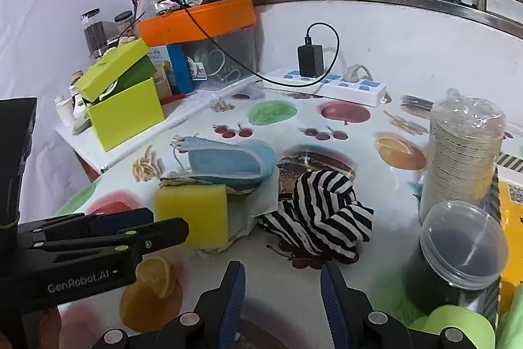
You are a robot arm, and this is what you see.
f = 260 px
Q1. Is the breadth of the striped cloth at pixel (323,218) smaller than 100 millimetres?
A1. Yes

Q2. From the yellow sponge at pixel (201,205), how far is the striped cloth at pixel (323,218), in mm? Leave out the unit.
A2. 92

Q3. what depth is the striped cloth at pixel (323,218) at
Measure in mm. Leave out the unit.
A3. 190

Q4. the depth at the yellow sponge at pixel (201,205), in mm? Leave out the unit.
A4. 192

